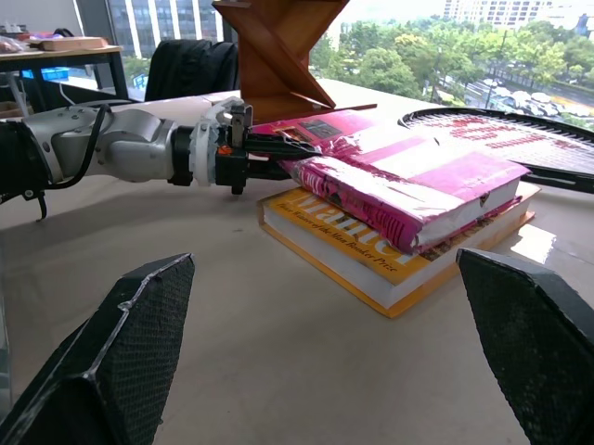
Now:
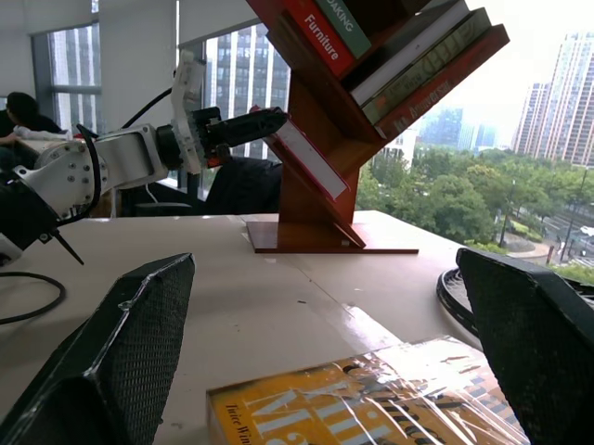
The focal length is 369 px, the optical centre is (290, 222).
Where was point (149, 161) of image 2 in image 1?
moved
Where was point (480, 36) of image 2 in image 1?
out of view
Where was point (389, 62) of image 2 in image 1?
out of view
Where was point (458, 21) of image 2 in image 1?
out of view
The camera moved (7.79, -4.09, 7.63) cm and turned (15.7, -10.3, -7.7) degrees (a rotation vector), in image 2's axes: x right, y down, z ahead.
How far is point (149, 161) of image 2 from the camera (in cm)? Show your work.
In image 1: it moved, so can't triangulate
Depth ≈ 38.0 cm
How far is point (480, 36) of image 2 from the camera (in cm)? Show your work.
In image 1: out of view, so can't triangulate
Depth ≈ 50.4 cm
